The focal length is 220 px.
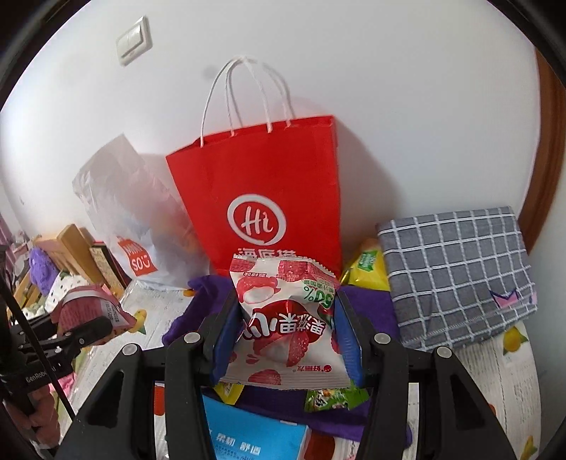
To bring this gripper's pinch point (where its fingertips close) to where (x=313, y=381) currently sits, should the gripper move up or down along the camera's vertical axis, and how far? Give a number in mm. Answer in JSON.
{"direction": "down", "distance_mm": 32}

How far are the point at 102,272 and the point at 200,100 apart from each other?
826 mm

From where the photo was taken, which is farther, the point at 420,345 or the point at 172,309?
the point at 172,309

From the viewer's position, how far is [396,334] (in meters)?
0.250

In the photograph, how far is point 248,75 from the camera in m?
0.256

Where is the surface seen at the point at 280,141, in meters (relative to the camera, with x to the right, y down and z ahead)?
(-0.008, -0.110, 0.224)

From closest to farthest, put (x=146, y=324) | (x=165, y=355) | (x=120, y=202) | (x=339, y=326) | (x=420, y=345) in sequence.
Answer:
(x=165, y=355) → (x=339, y=326) → (x=420, y=345) → (x=120, y=202) → (x=146, y=324)

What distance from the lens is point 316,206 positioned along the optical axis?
267 mm

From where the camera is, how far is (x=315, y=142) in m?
0.219

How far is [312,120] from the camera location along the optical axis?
0.940 ft

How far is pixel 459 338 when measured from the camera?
0.213 m

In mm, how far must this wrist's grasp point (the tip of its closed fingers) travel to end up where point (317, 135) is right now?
174

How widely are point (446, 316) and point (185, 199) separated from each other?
42.3cm

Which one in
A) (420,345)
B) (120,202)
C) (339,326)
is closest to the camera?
(339,326)

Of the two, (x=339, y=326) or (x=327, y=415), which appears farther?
(x=327, y=415)

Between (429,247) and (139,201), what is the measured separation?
487mm

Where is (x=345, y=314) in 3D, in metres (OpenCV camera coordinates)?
(0.027, 0.035, 0.096)

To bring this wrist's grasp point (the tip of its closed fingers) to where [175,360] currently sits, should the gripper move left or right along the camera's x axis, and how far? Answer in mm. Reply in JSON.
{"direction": "left", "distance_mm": 41}

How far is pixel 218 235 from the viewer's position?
13.00 inches

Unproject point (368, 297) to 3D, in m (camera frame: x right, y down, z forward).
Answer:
(0.123, 0.086, 0.310)

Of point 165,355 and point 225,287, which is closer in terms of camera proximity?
point 165,355

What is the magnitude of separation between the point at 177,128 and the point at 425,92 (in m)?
0.422

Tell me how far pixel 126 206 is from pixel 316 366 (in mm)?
349

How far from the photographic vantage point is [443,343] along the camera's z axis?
217mm

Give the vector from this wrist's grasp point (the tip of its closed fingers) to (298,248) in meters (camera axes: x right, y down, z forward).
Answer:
(0.015, -0.025, 0.184)

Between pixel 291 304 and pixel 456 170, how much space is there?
381 mm

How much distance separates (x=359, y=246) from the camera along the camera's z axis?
0.387 meters
